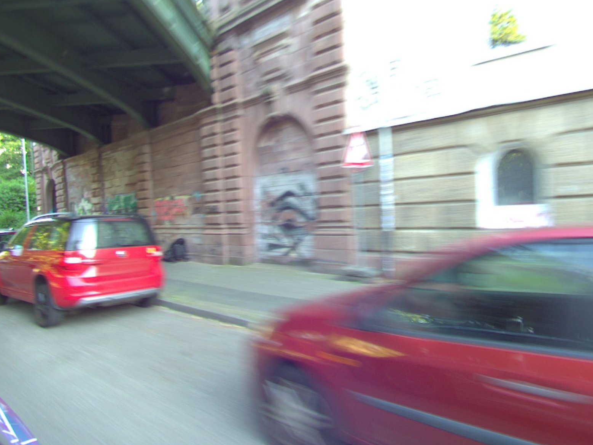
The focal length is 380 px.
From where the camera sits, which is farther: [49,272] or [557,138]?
[557,138]

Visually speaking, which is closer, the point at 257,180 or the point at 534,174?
the point at 534,174

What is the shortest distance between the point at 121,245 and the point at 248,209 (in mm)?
4639

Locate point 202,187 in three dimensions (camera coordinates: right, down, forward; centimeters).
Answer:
(-283, -103, 1141)

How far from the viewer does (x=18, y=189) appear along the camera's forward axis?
30.7 metres

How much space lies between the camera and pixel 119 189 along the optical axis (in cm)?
1513

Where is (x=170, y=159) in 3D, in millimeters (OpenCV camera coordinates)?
(-4125, -1999, 12460)

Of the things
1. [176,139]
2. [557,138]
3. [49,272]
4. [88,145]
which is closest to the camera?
[49,272]

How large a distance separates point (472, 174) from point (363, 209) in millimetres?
2200

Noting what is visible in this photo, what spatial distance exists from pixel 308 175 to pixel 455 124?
3.67 metres

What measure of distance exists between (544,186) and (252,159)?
676cm

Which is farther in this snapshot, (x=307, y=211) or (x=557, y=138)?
(x=307, y=211)

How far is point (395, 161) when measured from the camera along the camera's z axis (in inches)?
289

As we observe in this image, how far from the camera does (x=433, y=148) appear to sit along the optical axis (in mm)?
6899

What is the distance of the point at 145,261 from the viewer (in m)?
6.20

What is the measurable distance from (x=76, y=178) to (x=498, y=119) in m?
18.2

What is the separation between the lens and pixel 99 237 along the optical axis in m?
5.66

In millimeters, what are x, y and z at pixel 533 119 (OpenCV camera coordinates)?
(3737, -1572, 5941)

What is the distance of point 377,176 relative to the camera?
25.0 ft

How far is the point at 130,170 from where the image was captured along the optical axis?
47.0ft

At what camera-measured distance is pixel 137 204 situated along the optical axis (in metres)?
13.8

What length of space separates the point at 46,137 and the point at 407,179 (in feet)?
59.4

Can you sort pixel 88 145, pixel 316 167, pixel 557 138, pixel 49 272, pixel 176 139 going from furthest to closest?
pixel 88 145, pixel 176 139, pixel 316 167, pixel 557 138, pixel 49 272
